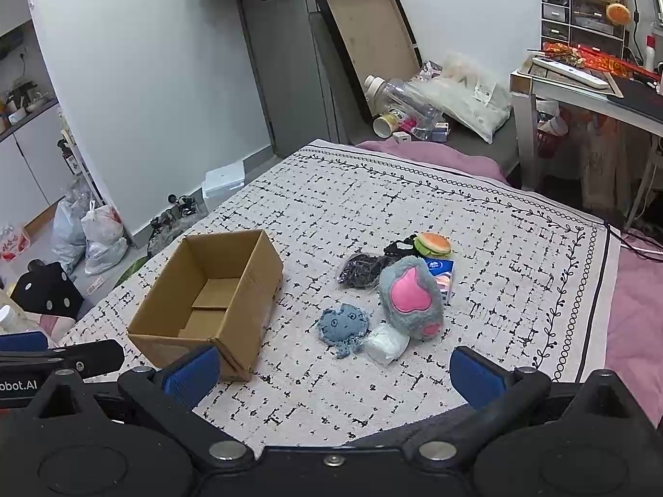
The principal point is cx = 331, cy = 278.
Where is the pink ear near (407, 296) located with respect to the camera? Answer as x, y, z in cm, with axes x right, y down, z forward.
(8.1, 3.9, 39.0)

